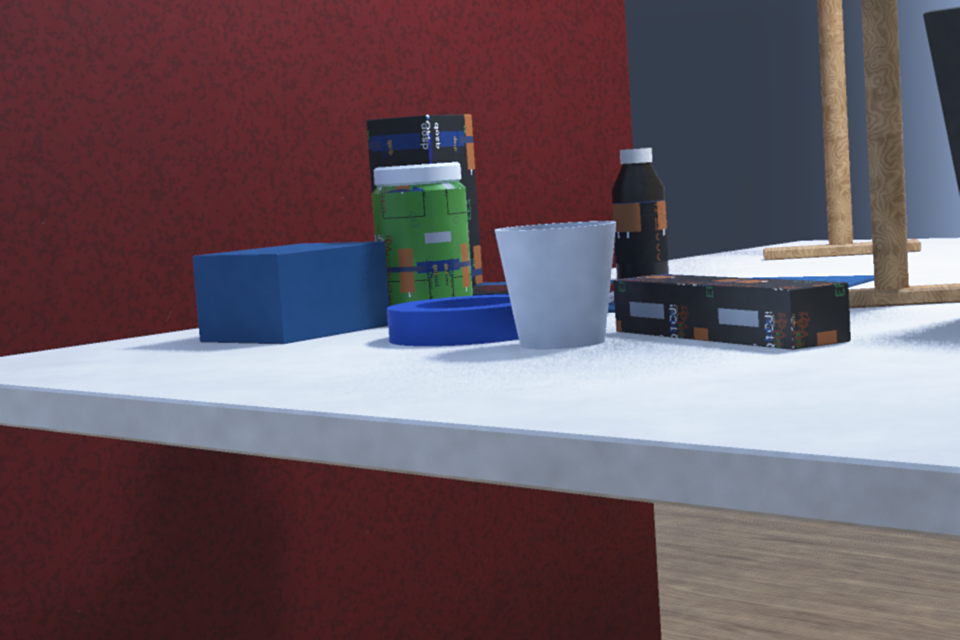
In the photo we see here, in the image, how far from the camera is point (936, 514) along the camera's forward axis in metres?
0.629

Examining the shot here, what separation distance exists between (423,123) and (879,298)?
521mm

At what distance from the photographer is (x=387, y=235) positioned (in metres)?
1.313

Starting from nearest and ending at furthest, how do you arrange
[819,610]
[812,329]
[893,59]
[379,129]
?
1. [812,329]
2. [893,59]
3. [379,129]
4. [819,610]

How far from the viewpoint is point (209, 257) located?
127.2cm

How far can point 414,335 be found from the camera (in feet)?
3.801

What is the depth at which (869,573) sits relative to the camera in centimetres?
315.2

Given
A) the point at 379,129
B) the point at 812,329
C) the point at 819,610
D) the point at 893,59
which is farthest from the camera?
the point at 819,610

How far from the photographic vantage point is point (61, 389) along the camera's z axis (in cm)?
105.0

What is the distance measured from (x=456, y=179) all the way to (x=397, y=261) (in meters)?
0.080

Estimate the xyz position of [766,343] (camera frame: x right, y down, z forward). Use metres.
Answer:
(0.173, 0.014, 1.020)

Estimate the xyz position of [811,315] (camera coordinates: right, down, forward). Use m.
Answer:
(0.198, -0.003, 1.004)

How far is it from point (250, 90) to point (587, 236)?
795mm

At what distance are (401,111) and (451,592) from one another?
0.572 metres

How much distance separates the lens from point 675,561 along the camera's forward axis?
10.968 feet

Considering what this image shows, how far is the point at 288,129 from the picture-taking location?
1817 millimetres

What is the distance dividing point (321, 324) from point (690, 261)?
2.177ft

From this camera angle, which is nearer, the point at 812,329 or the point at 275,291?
the point at 812,329

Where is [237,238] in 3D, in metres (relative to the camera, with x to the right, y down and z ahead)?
(-0.255, -0.086, 1.771)

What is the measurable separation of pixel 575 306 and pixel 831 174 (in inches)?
29.15

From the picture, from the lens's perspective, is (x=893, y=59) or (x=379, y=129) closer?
(x=893, y=59)

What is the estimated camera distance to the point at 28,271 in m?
1.595
